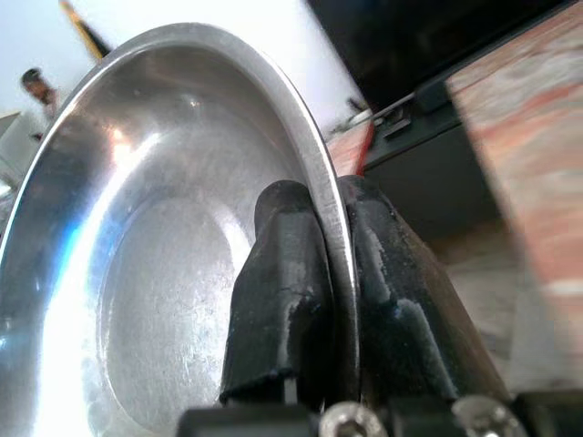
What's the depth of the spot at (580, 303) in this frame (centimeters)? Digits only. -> 22
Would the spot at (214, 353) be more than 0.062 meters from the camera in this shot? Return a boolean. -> true
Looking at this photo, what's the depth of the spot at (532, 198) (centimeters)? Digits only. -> 33
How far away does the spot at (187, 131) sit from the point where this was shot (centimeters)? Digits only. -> 15
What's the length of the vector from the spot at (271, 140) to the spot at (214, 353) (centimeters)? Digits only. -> 7
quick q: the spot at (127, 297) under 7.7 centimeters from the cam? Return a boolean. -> false
